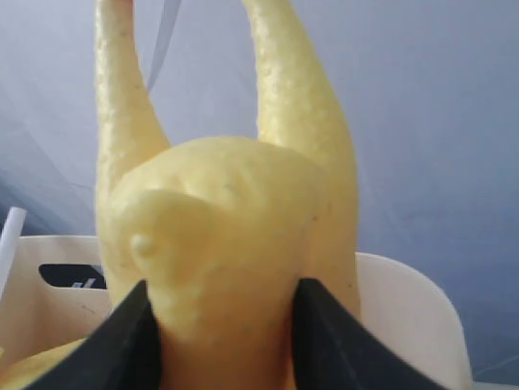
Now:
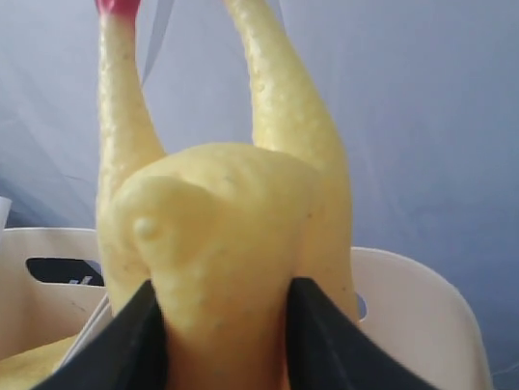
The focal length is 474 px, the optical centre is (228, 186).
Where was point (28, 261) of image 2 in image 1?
[41, 267]
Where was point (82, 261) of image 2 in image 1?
[91, 266]
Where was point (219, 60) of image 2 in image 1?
[219, 74]
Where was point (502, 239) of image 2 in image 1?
[489, 241]
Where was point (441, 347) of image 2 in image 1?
[426, 343]
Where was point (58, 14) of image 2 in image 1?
[65, 31]
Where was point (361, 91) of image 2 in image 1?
[354, 103]
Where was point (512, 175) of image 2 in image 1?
[498, 180]
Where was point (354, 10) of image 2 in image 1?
[346, 28]
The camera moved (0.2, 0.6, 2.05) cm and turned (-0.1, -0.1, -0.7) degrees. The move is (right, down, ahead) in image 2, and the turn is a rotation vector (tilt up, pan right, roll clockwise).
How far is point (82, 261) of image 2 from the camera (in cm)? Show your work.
Match in image 1: (91, 266)
Lens distortion: small
With the camera's turn undone = (91, 266) rotated by (0.1, 0.1, 0.7) degrees = (91, 263)
Shift in x = 91 - 82 = 9 px, too small to triangulate
Depth by eye ≈ 36.2 cm
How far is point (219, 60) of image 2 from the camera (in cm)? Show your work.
Match in image 1: (219, 74)
Lens distortion: small
With the camera's turn undone = (219, 74) rotated by (0.1, 0.1, 0.7) degrees = (221, 73)
Shift in y = 73 - 60 = 13 px
Pixels from centre = 73 - 186 = -113 px
Depth = (focal length · move down - pixels from centre · move ahead) / shift = (474 · 0.6 - (-113) · 2.05) / 13 = (284.4 - (-231.65)) / 13 = 516.05 / 13 = 39.7 cm
